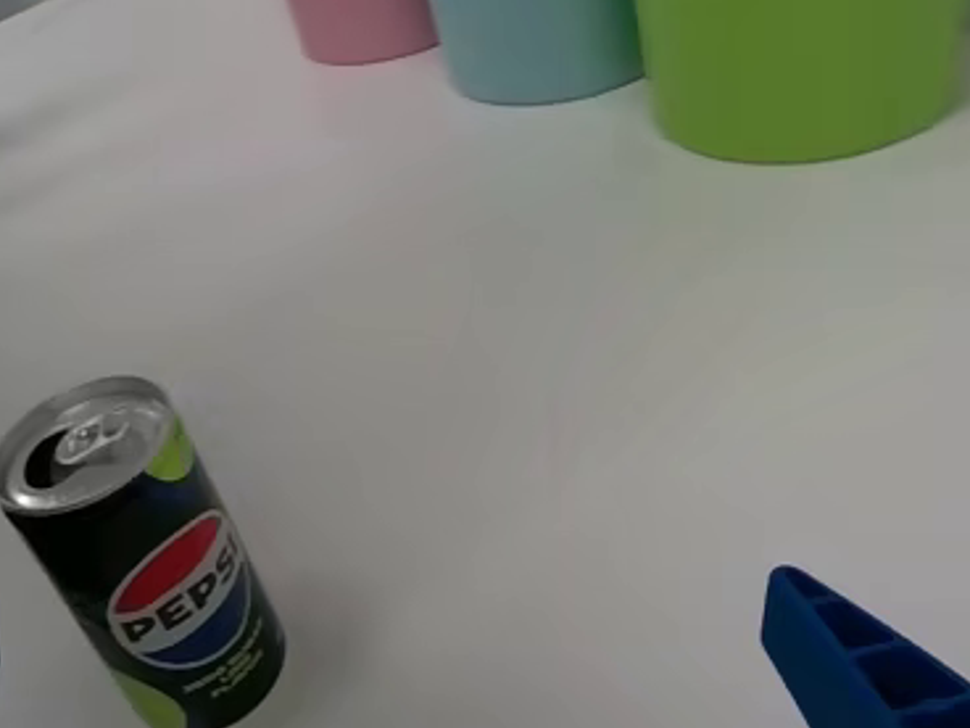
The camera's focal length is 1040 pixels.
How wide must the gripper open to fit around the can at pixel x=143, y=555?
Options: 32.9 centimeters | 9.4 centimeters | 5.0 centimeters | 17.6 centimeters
5.0 centimeters
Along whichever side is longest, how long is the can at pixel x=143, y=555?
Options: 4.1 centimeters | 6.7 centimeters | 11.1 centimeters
11.1 centimeters
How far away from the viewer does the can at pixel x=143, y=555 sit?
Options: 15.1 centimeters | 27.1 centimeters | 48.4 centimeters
27.1 centimeters
